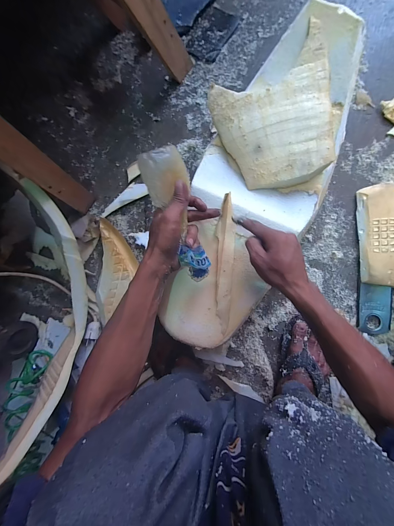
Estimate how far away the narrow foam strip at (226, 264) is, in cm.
43.6
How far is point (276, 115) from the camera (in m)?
0.392
